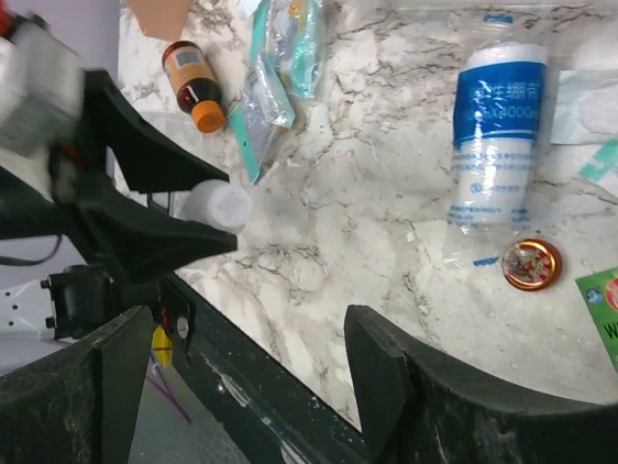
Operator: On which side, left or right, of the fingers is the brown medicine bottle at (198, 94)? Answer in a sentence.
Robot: The brown medicine bottle at (198, 94) lies to the gripper's left.
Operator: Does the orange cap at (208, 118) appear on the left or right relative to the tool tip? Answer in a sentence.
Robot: The side of the gripper that the orange cap at (208, 118) is on is the left.
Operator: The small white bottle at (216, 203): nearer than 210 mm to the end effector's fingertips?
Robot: Yes.
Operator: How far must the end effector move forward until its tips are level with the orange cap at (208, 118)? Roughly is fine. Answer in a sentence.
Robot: The forward offset of the orange cap at (208, 118) from the gripper's fingertips along the tool axis is 287 mm.
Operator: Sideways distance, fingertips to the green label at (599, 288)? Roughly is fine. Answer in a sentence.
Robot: With respect to the gripper tips, the lateral displacement of the green label at (599, 288) is 143 mm right.
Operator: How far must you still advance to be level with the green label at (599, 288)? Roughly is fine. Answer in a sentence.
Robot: Counting only the direction the gripper points, the green label at (599, 288) is ahead of the jaw tips by 19 mm.
